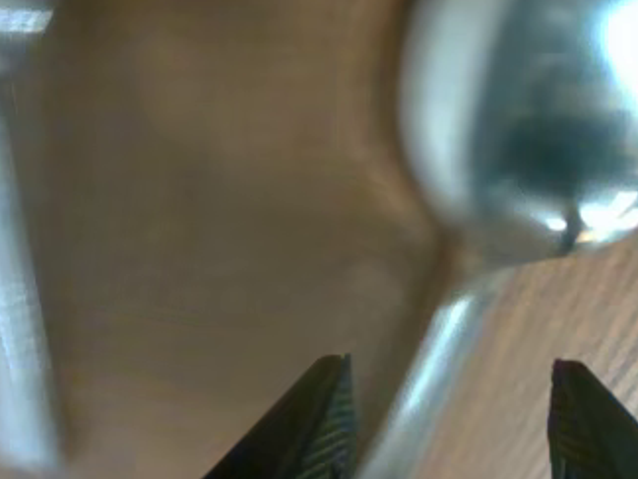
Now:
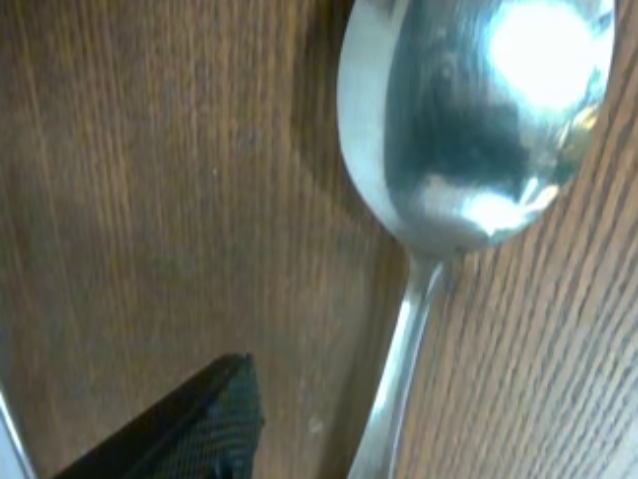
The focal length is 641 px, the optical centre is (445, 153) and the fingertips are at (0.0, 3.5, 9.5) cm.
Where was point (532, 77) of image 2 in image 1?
out of view
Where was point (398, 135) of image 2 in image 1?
[482, 115]
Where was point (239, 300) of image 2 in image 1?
[279, 264]
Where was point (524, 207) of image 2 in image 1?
[612, 223]
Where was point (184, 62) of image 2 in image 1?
out of view
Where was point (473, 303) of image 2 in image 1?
[534, 319]
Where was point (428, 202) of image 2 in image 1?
[504, 196]
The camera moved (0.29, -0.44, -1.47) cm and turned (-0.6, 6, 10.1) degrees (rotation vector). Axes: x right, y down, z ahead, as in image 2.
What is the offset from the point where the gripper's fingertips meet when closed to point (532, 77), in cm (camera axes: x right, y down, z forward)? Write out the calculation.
Match in image 1: out of view, so can't triangulate
Estimated depth: about 10.0 cm
Right of the camera = (x - centre x) * depth / focal length = (532 - 445) * 10.0 / 641 = 1.4 cm
Down from the camera = (y - centre y) * depth / focal length = (77 - 153) * 10.0 / 641 = -1.2 cm
Offset = (right, down, depth) - fingertips = (1.4, -1.2, 10.0) - (0.0, 3.5, 9.5) = (1.4, -4.7, 0.5) cm
Between the fingers? no
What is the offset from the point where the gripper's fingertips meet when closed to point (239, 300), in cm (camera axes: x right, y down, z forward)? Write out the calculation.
Match in image 1: (279, 264)
Lens distortion: small, but the shift is too small to rely on once the turn is undone
Estimated depth: about 13.6 cm
Right of the camera = (x - centre x) * depth / focal length = (239 - 445) * 13.6 / 641 = -4.4 cm
Down from the camera = (y - centre y) * depth / focal length = (300 - 153) * 13.6 / 641 = 3.1 cm
Offset = (right, down, depth) - fingertips = (-4.4, 3.1, 13.6) - (0.0, 3.5, 9.5) = (-4.4, -0.4, 4.1) cm
Between the fingers? no
